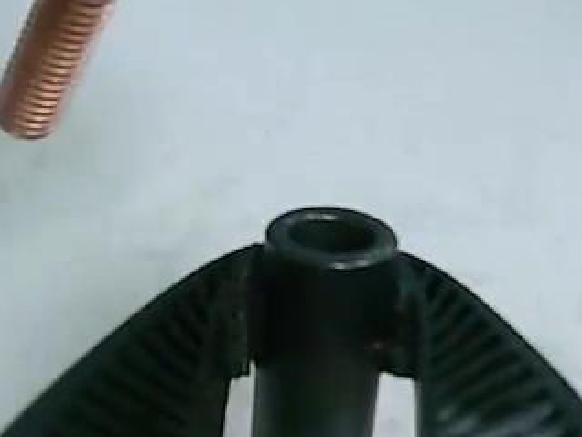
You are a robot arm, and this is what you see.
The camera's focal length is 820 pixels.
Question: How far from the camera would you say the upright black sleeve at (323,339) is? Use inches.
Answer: ~4.6 inches.

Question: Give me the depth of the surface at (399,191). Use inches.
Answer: ~11.7 inches.

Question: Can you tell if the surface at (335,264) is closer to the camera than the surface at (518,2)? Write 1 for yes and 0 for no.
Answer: 1

